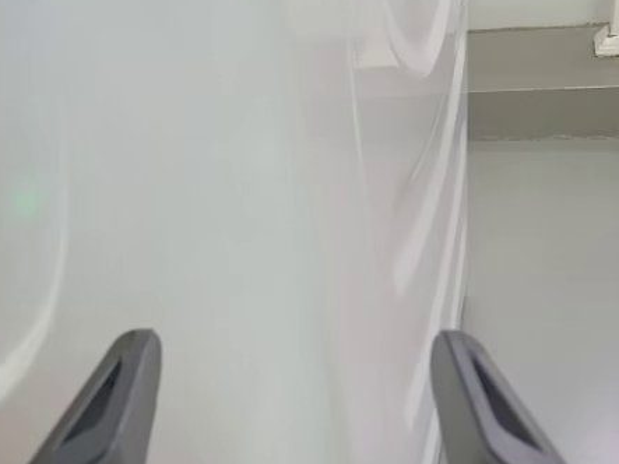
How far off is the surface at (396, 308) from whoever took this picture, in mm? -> Measured from the camera, the surface at (396, 308) is 314 mm away.
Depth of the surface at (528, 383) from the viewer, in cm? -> The camera sees the surface at (528, 383) at a depth of 60.6 cm.
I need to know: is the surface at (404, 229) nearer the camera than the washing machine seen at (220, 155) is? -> No.
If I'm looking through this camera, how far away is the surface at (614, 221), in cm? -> The camera is separated from the surface at (614, 221) by 80.3 cm.
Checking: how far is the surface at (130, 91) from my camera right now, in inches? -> The z-distance from the camera to the surface at (130, 91) is 7.1 in.
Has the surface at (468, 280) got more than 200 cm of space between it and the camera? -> No.
